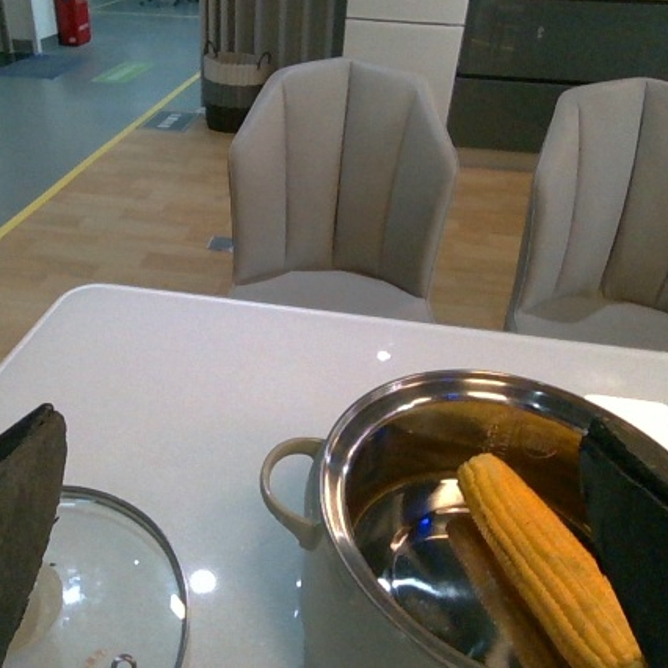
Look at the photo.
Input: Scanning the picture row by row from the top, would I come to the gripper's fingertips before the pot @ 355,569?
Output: Yes.
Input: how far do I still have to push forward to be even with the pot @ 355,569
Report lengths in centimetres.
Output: 12.9 cm more.
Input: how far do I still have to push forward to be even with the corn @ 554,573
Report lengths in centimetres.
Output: 16.1 cm more.
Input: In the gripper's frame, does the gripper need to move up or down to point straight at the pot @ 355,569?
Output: Go down.
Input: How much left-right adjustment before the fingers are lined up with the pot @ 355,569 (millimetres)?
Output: 39 mm right.
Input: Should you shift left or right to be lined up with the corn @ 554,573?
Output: Easy: right.
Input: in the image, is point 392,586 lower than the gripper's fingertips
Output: Yes.
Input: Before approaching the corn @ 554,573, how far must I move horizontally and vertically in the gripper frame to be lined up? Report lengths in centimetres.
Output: You'd move 16.5 cm right and 25.6 cm down.
